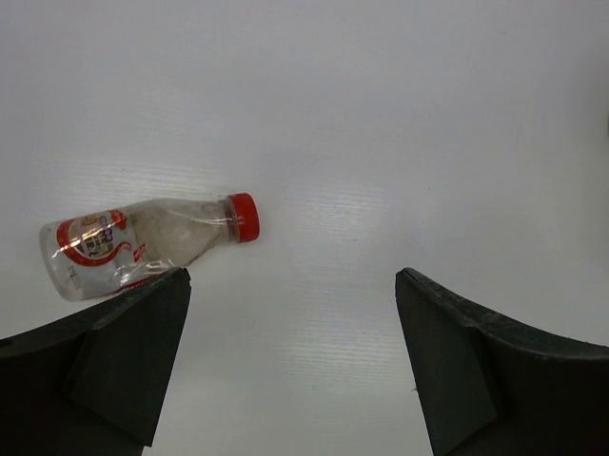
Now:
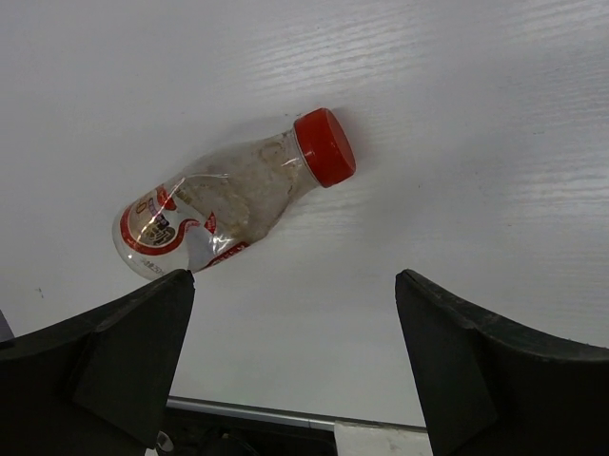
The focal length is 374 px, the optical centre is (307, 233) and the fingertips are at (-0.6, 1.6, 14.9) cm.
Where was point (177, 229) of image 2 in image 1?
[114, 247]
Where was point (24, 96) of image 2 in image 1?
out of view
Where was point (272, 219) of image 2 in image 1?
[189, 260]
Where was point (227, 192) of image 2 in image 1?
[165, 229]
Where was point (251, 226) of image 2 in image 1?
[167, 263]
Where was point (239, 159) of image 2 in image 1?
[187, 206]
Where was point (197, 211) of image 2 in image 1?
[135, 238]
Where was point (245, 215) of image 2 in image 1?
[167, 252]
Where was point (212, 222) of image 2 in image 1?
[140, 251]
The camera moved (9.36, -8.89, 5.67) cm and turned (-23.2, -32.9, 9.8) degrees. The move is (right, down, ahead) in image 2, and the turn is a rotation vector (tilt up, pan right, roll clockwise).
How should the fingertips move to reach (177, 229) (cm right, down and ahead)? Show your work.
In image 1: (114, 247)
Lens distortion: small
Corrected for the turn = (114, 247) rotated by (23.2, 32.9, -9.8) degrees = (333, 106)
Disparity in x = 333 - 177 = 156 px
Pixels from centre = 333 - 307 = 26 px
Depth = (focal length * move right - pixels from centre * move ahead) / disparity = (374 * 9.36 - 26 * 5.67) / 156 = (3500.64 - 147.42) / 156 = 3353.22 / 156 = 21.5 cm
Right of the camera = (x - centre x) * depth / focal length = (177 - 307) * 21.5 / 374 = -7.5 cm
Down from the camera = (y - centre y) * depth / focal length = (229 - 233) * 21.5 / 374 = -0.2 cm
From the fingertips = (right, down, depth) - fingertips = (-7.5, -0.2, 21.5) - (-0.6, 1.6, 14.9) = (-6.9, -1.8, 6.6) cm
Between the fingers? no
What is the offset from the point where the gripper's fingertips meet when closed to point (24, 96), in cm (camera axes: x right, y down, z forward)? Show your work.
In image 1: out of view, so can't triangulate
Depth ~ 27.6 cm
Right of the camera ~ -21.2 cm
Down from the camera ~ -10.3 cm
From the fingertips = (right, down, depth) - fingertips = (-21.2, -10.3, 27.6) - (-0.6, 1.6, 14.9) = (-20.6, -11.9, 12.7) cm
Between the fingers? no
